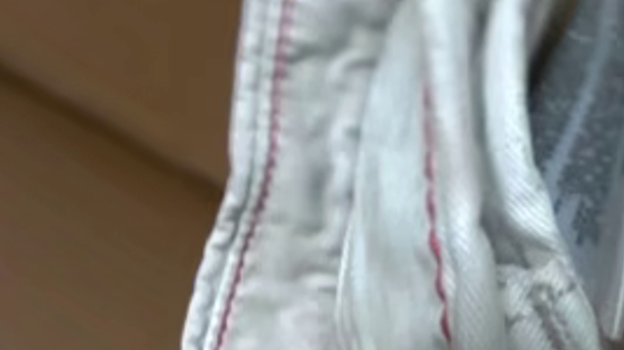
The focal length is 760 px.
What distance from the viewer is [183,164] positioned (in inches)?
24.85

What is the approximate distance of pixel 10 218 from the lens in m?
0.56

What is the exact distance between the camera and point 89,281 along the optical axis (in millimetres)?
567

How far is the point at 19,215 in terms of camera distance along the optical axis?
1.843ft

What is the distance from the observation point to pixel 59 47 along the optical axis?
56.5 cm

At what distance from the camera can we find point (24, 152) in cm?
57.6

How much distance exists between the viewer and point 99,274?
571mm

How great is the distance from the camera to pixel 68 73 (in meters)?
0.57

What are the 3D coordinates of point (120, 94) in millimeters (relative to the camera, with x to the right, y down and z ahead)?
(-135, -58, 594)

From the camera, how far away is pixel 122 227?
1.943ft
